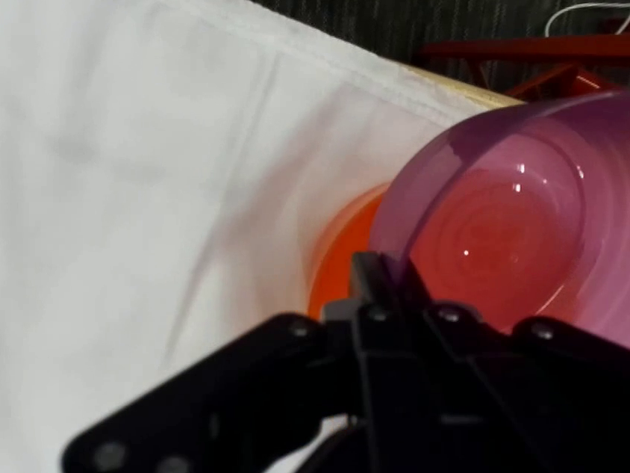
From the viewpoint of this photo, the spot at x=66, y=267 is 228 millimeters away.
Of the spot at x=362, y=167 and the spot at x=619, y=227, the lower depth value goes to the spot at x=619, y=227.
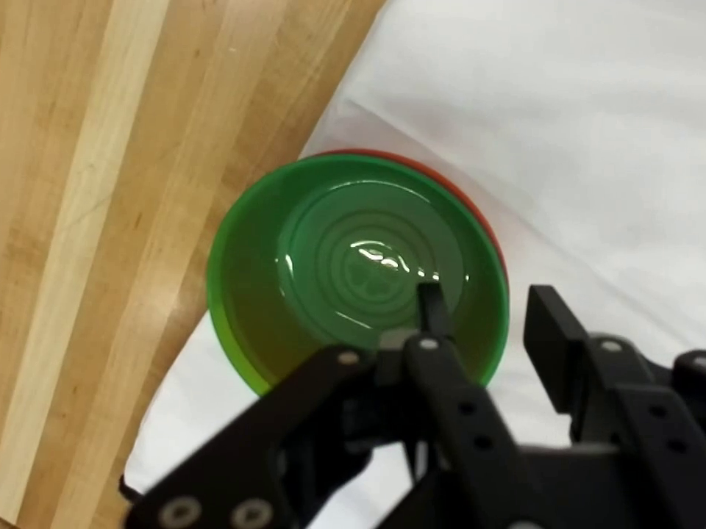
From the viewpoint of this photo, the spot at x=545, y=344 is 150 millimeters away.
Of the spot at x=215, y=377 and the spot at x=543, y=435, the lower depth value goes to the spot at x=543, y=435.
